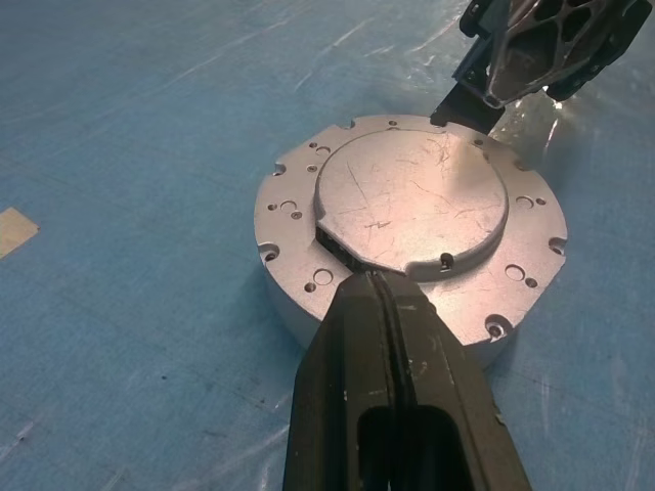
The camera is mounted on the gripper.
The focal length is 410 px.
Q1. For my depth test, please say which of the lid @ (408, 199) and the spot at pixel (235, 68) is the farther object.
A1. spot at pixel (235, 68)

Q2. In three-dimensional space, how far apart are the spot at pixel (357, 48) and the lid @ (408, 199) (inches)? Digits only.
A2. 8.2

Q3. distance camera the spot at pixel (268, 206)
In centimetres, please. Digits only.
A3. 12.9

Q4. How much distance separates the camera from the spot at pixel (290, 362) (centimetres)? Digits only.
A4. 13.1

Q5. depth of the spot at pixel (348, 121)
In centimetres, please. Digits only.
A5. 22.3

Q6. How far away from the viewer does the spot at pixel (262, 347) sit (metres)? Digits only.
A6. 0.134

